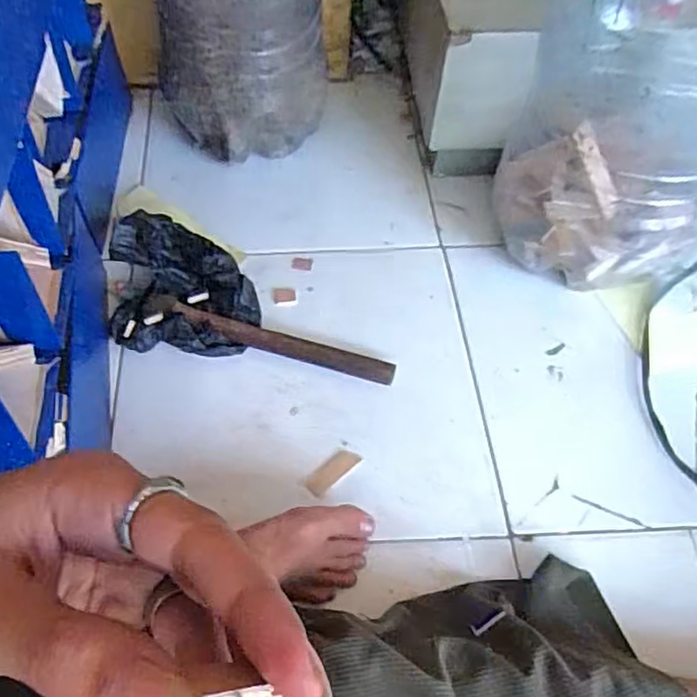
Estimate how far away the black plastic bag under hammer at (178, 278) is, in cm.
72.5
